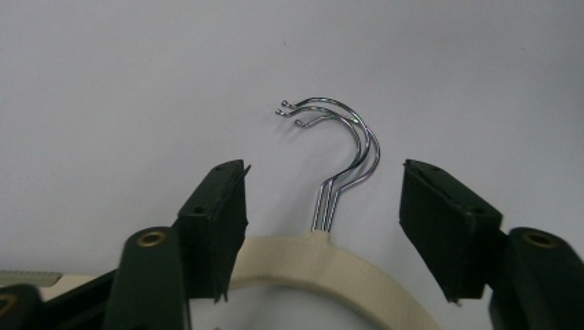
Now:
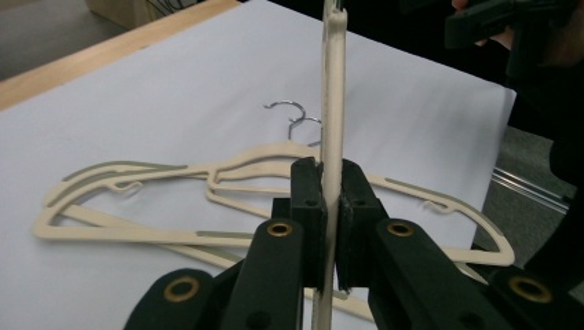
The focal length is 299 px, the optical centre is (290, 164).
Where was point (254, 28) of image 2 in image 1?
out of view
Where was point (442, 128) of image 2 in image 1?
out of view
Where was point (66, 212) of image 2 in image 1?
out of view
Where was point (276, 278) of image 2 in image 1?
on the gripper
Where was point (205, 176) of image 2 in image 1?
hidden
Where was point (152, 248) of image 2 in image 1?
out of view
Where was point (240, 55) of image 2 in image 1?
out of view
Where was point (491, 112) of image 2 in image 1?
out of view
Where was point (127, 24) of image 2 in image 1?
out of view
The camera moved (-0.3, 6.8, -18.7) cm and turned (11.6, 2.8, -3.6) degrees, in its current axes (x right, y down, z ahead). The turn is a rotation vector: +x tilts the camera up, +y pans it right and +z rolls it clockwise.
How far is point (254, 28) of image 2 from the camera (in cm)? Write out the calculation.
In image 1: out of view, so can't triangulate
Depth by eye: about 51.7 cm
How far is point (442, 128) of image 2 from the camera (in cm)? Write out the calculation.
In image 1: out of view, so can't triangulate
Depth by eye: about 38.0 cm
